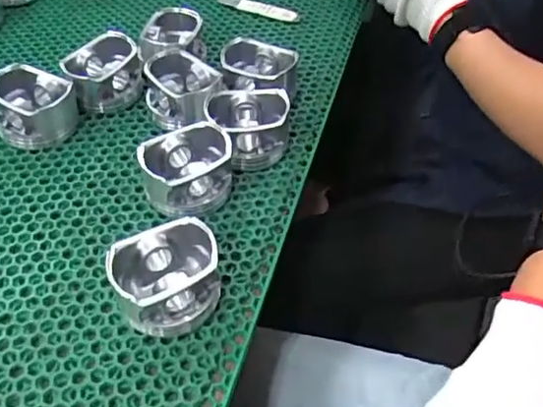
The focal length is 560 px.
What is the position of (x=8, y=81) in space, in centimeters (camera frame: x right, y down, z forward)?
(-25.2, -11.7, 51.4)

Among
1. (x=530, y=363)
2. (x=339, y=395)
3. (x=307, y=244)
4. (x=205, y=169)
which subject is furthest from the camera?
(x=307, y=244)

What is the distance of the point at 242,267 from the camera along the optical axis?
0.441 meters

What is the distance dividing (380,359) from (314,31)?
0.367 m

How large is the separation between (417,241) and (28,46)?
505 mm

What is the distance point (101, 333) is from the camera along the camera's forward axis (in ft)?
1.310

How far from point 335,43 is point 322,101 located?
0.110m

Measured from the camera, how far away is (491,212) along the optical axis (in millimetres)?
667

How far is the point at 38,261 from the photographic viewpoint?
1.411ft

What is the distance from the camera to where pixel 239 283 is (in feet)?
1.419

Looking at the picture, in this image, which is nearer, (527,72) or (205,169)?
(205,169)

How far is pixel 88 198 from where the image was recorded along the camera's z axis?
0.474 metres

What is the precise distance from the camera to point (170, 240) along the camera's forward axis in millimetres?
405

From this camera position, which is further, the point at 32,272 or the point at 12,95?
the point at 12,95

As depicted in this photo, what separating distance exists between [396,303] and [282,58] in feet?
1.081

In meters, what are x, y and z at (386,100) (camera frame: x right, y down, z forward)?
(0.201, -0.185, 1.010)

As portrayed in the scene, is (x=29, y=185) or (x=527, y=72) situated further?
(x=527, y=72)

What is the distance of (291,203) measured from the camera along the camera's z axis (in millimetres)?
490

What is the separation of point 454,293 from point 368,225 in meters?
0.134

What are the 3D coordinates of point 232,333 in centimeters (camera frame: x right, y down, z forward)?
(-2.9, 9.1, 40.6)

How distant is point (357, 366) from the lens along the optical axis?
0.540 m

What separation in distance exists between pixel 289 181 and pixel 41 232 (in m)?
0.215

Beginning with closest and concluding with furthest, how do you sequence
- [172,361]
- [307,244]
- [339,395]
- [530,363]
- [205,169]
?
[530,363] → [172,361] → [205,169] → [339,395] → [307,244]
